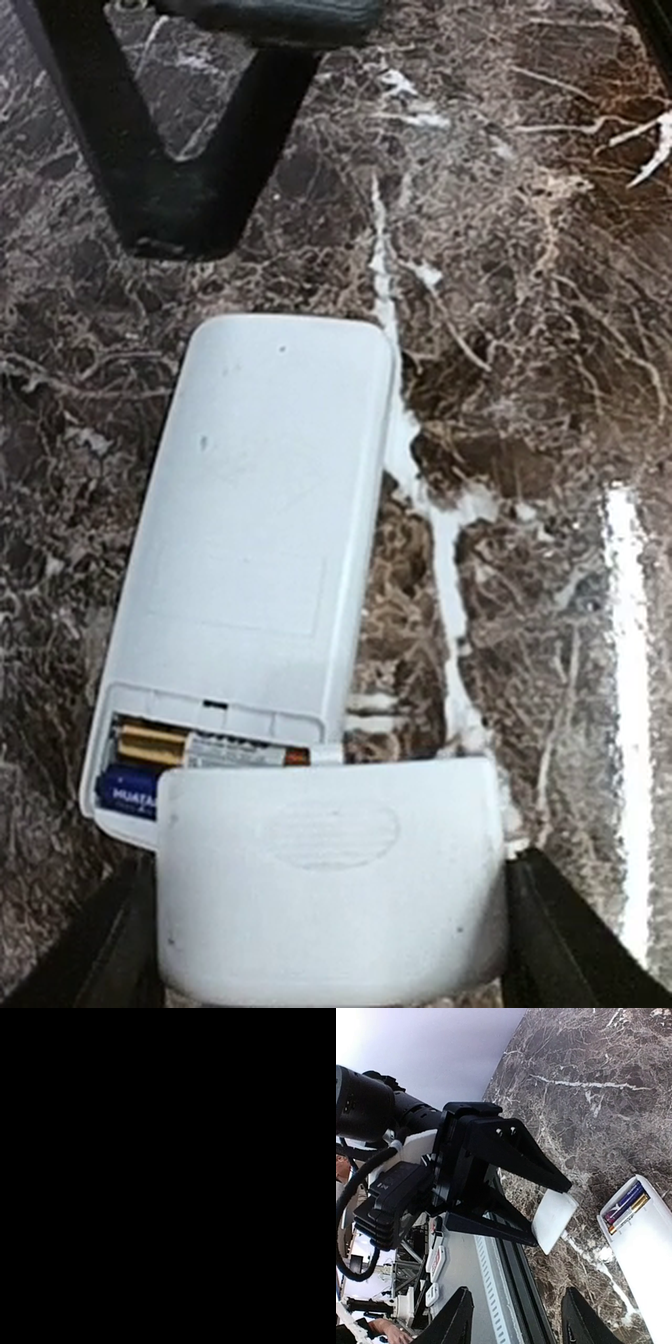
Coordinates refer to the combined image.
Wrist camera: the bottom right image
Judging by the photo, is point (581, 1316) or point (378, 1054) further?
point (378, 1054)

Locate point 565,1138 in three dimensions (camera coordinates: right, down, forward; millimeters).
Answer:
(75, -46, 284)

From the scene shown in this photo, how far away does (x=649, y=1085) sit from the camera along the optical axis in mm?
182

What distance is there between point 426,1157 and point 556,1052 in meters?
0.291

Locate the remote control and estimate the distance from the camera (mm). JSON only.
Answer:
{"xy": [671, 1270], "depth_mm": 116}

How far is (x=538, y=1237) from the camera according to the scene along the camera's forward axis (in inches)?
7.22

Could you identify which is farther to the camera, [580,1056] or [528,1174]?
[580,1056]

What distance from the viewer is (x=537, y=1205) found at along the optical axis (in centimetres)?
30.4

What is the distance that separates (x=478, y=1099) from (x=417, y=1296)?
83.0cm

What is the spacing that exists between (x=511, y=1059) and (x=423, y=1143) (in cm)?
46.8

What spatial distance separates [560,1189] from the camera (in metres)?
0.163

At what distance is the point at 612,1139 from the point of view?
0.213 meters

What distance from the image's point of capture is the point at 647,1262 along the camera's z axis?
0.440 ft

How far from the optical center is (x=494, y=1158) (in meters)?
0.161

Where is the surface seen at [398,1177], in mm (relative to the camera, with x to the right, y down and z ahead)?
(-59, 1, 126)

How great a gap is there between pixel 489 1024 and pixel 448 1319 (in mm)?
713

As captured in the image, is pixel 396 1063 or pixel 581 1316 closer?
pixel 581 1316

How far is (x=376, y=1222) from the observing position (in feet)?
0.345
